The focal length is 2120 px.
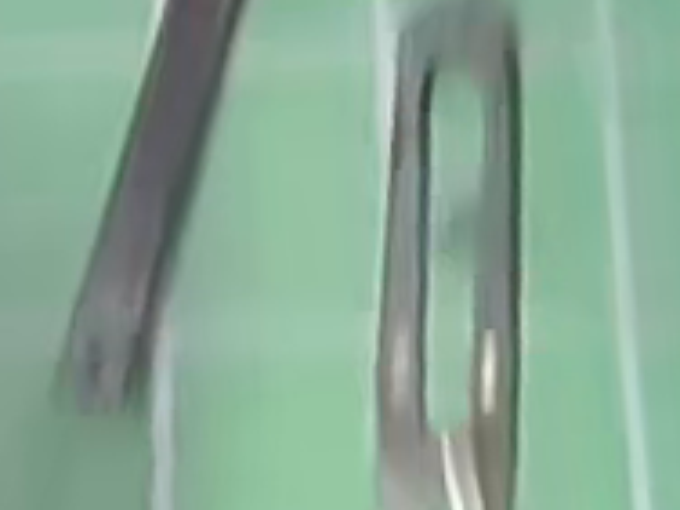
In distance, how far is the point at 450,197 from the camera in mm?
353

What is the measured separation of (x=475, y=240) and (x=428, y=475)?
0.040 metres

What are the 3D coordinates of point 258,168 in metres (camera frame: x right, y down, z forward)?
(-0.014, -0.014, 0.353)

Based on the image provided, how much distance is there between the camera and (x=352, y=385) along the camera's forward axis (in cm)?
35.2

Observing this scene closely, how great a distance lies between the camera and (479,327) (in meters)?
0.348

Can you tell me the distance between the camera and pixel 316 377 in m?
0.352

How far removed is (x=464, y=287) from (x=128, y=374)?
0.186 feet

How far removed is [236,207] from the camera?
1.155 feet

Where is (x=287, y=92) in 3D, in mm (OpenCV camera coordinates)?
(-9, -27, 356)

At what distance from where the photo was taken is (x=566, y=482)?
343 millimetres

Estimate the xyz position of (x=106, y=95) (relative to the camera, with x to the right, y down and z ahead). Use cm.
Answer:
(-4.0, -2.7, 36.3)

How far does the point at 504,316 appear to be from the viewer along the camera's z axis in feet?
1.146

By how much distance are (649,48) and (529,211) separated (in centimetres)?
3.8

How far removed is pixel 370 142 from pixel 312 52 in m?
0.018

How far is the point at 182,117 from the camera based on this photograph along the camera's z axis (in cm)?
35.0

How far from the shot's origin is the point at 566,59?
36.6 centimetres

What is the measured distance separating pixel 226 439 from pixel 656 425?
0.070 m
